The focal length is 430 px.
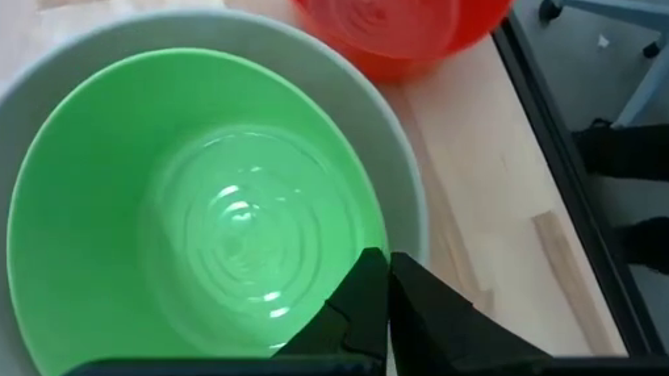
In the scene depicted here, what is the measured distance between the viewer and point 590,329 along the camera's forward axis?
0.699 feet

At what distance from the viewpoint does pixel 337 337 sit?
2.50 inches

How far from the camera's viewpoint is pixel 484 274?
214 millimetres

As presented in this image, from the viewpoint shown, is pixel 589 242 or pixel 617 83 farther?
pixel 617 83

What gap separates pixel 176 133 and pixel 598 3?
54.65 inches

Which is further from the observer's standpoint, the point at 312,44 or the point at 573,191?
the point at 573,191

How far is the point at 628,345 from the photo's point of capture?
0.686 feet

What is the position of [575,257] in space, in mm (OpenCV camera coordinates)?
(128, 37, 220)

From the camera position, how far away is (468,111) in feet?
0.766

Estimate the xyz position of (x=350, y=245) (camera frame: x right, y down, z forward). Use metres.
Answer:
(0.005, 0.018, 0.130)

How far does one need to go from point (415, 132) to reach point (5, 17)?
0.704 feet

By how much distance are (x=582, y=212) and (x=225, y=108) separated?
195 mm

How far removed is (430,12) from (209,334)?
0.669 ft

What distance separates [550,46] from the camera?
122.8 cm

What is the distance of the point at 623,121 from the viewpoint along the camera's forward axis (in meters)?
1.146

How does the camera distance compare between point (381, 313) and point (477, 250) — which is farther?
point (477, 250)

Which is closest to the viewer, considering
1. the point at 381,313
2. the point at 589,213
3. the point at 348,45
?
the point at 381,313

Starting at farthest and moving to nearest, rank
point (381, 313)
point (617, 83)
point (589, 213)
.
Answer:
point (617, 83)
point (589, 213)
point (381, 313)

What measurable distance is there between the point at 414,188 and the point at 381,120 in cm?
2.6

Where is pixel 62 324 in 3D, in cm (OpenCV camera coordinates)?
(-7.9, 4.0, 12.4)

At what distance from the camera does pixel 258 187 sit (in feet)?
0.466

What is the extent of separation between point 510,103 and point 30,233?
0.746 ft

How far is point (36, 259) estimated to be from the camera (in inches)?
4.85
